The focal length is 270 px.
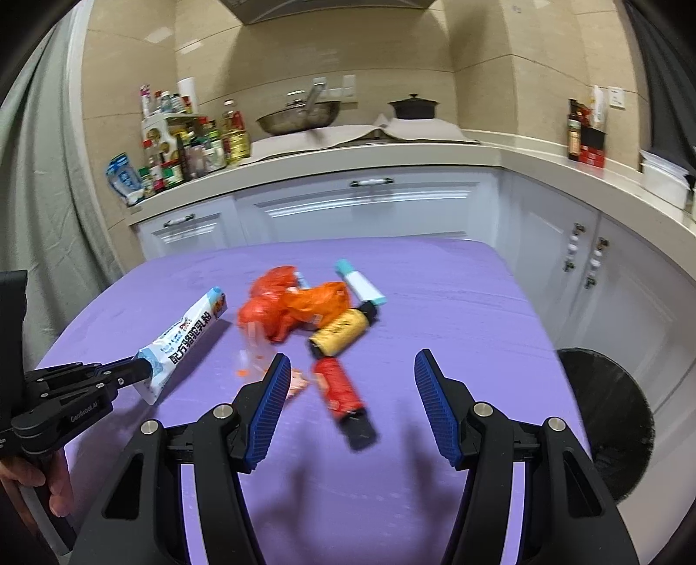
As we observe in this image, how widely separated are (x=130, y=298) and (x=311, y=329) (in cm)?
38.7

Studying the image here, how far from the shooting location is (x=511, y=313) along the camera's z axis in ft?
0.79

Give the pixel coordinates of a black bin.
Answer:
[609, 417]

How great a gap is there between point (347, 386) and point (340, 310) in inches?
3.28

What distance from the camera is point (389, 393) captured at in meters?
0.19

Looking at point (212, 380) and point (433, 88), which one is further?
point (433, 88)

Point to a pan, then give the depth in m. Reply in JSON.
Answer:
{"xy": [300, 115], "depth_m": 0.719}

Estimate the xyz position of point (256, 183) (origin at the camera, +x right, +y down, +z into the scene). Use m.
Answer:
(-0.263, -0.301, 0.661)

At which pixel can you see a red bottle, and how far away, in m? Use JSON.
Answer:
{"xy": [342, 391], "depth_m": 0.171}

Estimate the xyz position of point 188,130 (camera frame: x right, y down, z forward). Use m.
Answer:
(-0.661, -0.654, 0.777)

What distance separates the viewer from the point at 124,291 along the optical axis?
0.40 m

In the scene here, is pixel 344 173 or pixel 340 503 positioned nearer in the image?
pixel 340 503

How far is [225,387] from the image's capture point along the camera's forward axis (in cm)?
20.4

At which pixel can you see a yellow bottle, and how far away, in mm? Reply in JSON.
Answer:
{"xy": [342, 332], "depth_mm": 221}

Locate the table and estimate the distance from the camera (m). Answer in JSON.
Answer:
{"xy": [435, 283], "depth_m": 0.298}

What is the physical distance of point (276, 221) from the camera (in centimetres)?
74.0

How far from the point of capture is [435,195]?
728mm

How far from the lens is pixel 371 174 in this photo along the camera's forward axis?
2.228 ft

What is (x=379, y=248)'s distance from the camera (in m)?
0.39

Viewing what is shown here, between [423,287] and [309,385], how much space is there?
6.52 inches

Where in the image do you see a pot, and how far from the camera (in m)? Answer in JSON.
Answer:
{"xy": [413, 106], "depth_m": 0.779}

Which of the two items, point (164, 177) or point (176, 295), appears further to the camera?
point (164, 177)

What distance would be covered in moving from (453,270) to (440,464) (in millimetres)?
237
